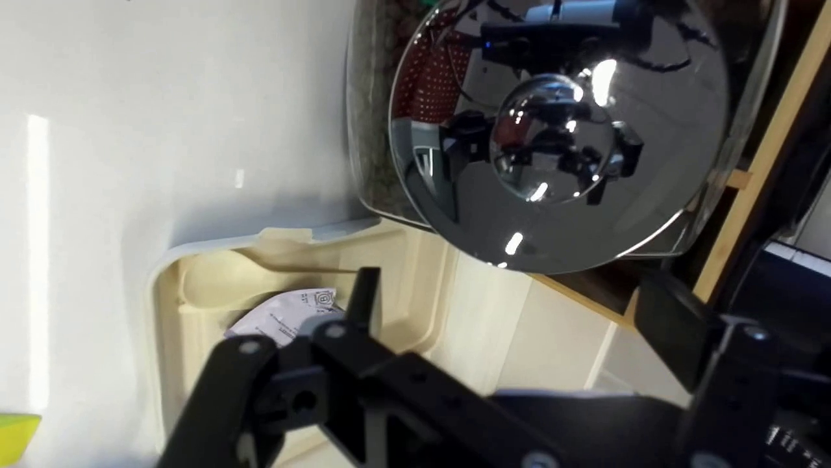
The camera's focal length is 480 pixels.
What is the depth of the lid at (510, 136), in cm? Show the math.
Physical size ≈ 13.7 cm
Endpoints: (390, 136), (722, 136)
Size in pixels = 722 − 390 = 332 px
Depth = focal length × physical size ÷ size in pixels = 480 × 13.7 ÷ 332 = 19.8 cm
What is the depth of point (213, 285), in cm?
27.8
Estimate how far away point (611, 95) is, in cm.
18.3
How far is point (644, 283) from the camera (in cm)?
15.5
